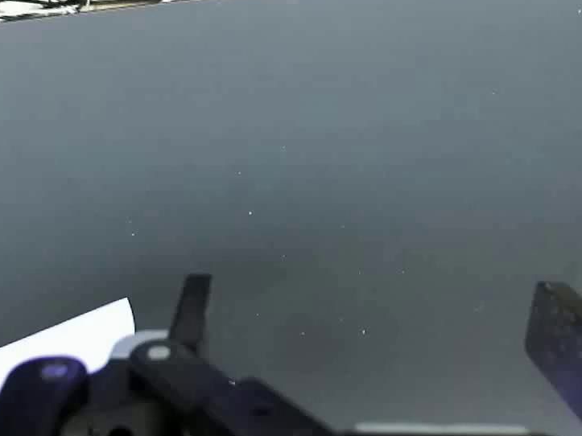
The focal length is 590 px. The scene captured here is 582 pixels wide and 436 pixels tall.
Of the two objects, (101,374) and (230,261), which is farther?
(230,261)

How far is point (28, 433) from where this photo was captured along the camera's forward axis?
8.8 cm

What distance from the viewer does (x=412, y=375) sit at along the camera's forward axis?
691 mm

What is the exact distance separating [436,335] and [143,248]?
0.344 metres

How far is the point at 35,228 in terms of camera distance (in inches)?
22.57

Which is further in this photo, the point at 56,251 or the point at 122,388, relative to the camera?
the point at 56,251

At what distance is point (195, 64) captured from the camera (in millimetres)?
559

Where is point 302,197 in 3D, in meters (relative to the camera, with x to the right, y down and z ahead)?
(0.011, -0.021, 0.611)

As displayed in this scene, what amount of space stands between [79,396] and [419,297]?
59.4 centimetres

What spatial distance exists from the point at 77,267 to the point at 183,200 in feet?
0.420

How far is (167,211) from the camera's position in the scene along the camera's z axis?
0.591m

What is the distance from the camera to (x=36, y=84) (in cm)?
53.9

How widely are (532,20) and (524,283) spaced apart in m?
0.283

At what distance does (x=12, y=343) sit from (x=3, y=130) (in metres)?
0.221

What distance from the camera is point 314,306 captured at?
25.44 inches

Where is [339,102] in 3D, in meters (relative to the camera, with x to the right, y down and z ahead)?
(0.047, -0.114, 0.591)

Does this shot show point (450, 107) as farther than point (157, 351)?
Yes

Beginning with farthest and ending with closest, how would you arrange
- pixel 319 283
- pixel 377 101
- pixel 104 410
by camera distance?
pixel 319 283 > pixel 377 101 > pixel 104 410

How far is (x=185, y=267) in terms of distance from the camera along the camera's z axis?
2.000ft

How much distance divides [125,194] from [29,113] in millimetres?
115

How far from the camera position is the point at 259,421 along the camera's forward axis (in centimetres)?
8.8

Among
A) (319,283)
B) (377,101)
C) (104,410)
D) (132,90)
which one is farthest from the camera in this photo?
(319,283)

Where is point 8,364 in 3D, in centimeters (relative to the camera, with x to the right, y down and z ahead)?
(-29.8, 15.4, 60.5)
